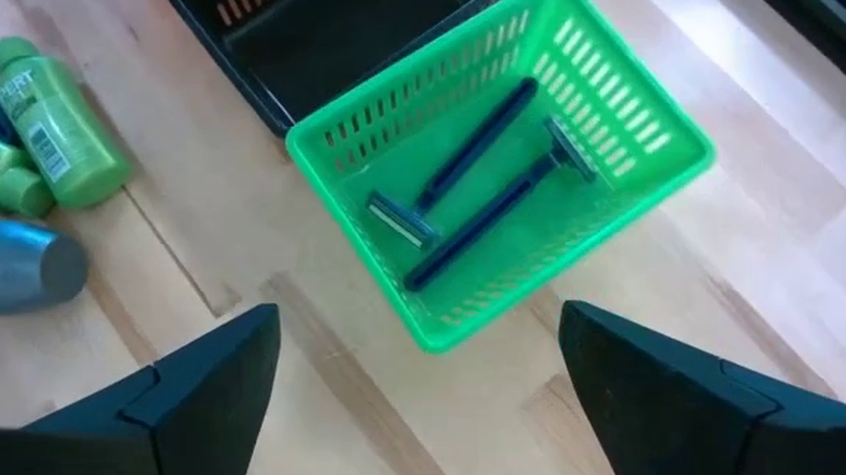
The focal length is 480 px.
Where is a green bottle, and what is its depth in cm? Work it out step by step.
Location: (80, 159)
Opposite edges: (23, 137), (85, 100)
Apparent size = √((85 - 23)² + (137 - 100)²) = 72 px
Real size ≈ 3.4 cm
Distance = focal length · real size / apparent size = 480 · 3.4 / 72 = 22.7 cm
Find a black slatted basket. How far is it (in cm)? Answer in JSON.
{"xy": [297, 38], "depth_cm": 27.2}
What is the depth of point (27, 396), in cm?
23.6
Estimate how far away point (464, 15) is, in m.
0.220
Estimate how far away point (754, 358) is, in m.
0.241
